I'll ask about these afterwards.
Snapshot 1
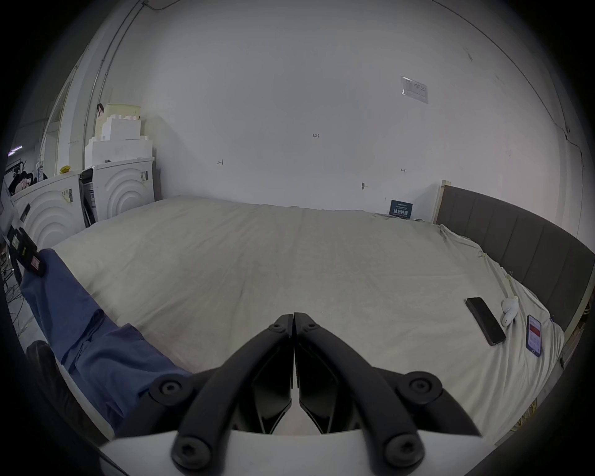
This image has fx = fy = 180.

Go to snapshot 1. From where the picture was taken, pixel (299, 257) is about 48.0 cm away.
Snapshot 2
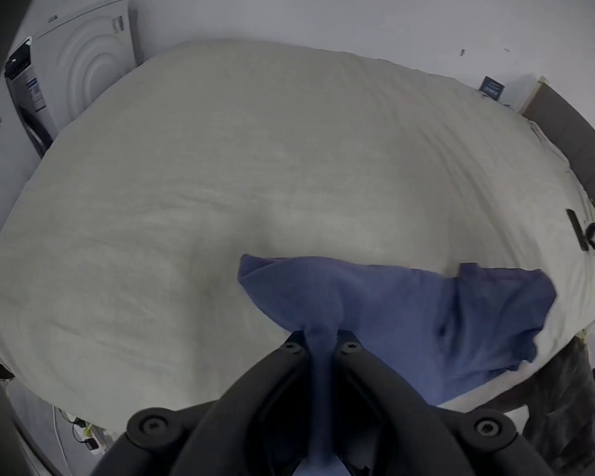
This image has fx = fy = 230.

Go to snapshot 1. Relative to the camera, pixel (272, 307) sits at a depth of 30.5 cm.
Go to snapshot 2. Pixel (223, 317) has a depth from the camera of 22.4 cm.
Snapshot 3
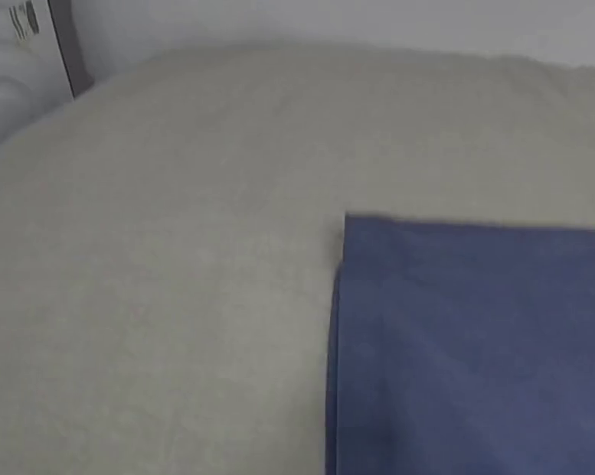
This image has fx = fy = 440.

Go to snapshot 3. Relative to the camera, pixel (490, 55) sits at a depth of 83.3 cm.
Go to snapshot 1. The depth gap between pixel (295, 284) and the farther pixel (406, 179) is 65.2 cm.
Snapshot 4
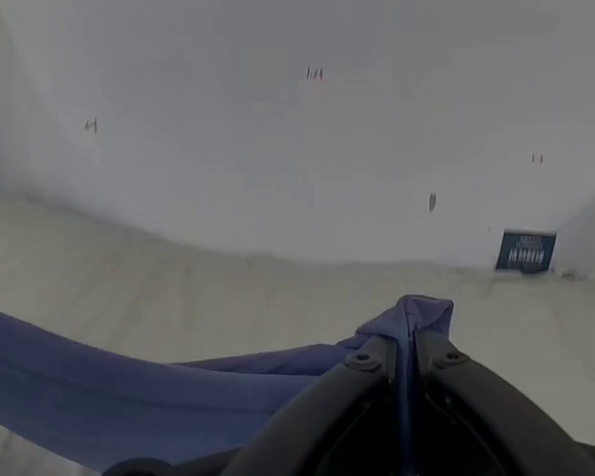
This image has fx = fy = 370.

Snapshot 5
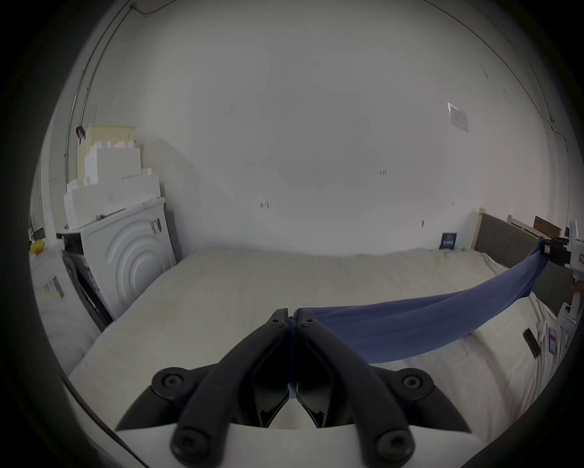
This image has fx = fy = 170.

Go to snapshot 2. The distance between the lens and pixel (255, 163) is 33.2 cm.
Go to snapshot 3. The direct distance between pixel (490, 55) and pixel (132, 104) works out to 70.6 cm.
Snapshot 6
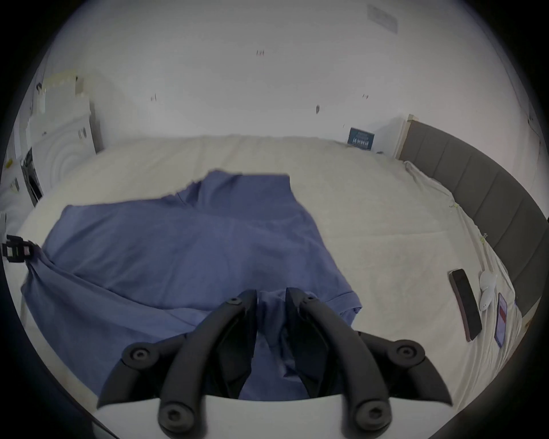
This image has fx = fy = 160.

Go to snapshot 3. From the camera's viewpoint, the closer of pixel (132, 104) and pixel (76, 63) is pixel (132, 104).
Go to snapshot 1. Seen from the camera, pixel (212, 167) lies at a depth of 111.3 cm.
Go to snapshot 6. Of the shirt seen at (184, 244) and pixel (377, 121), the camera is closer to the shirt seen at (184, 244).
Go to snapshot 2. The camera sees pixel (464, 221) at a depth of 32.1 cm.
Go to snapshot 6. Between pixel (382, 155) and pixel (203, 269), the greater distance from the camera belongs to pixel (382, 155).
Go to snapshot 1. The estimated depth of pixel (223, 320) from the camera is 26.0 cm.
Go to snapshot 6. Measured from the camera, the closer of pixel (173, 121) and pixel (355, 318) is pixel (355, 318).
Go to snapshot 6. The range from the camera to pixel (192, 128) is 78.2 cm.
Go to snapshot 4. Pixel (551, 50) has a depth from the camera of 70.0 cm.
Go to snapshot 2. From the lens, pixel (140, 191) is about 29.0 cm away.
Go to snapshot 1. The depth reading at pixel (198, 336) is 22.2 cm.
